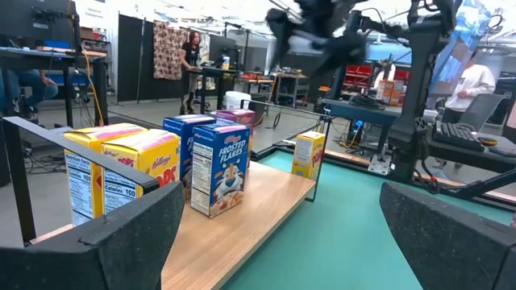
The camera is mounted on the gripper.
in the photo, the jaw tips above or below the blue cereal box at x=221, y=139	Below
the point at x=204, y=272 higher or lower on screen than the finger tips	Lower
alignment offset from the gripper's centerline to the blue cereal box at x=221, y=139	Left 61 mm and down 49 mm
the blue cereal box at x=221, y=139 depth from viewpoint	334 mm
